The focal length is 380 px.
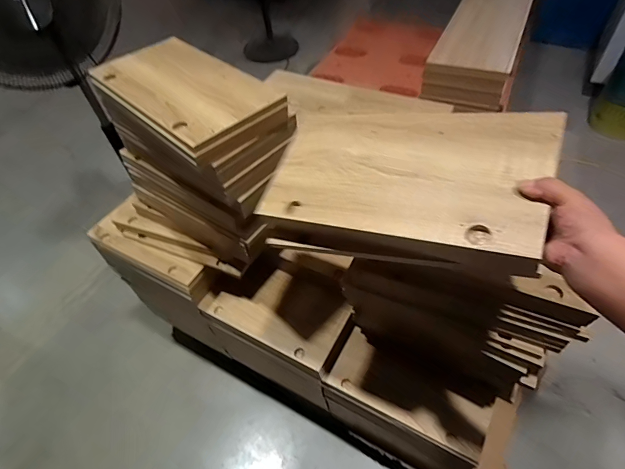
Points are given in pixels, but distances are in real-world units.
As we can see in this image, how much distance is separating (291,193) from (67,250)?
168.1 cm

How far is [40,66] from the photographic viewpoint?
106.1cm

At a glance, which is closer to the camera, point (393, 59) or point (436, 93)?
point (436, 93)

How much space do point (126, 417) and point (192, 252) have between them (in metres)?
0.781

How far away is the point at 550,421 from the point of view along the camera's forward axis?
3.924 feet

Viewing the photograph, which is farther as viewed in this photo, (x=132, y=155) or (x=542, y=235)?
(x=132, y=155)

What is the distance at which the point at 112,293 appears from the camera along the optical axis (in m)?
1.589

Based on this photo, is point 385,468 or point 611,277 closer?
point 611,277

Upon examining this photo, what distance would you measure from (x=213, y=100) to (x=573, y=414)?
139.2 cm

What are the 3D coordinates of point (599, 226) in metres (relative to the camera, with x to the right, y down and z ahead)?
(0.280, -0.008, 0.373)

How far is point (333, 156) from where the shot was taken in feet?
1.832

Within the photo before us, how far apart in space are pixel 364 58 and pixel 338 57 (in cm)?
16.9

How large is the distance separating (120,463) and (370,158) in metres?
1.319

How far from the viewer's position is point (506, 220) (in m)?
0.411

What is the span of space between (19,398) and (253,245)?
113.0cm

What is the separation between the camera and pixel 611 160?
184.8cm

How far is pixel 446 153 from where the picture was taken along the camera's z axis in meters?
0.484

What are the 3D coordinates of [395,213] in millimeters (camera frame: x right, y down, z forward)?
(102, -25, 468)

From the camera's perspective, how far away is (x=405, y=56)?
225.2cm

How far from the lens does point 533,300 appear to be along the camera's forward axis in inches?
23.19

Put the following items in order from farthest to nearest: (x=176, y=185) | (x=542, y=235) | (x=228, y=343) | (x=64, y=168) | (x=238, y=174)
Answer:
(x=64, y=168), (x=228, y=343), (x=176, y=185), (x=238, y=174), (x=542, y=235)

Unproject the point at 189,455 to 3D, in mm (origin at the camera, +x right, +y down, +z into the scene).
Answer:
(-399, 718, 1242)

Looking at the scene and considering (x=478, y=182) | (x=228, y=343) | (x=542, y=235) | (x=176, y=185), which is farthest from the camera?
(x=228, y=343)
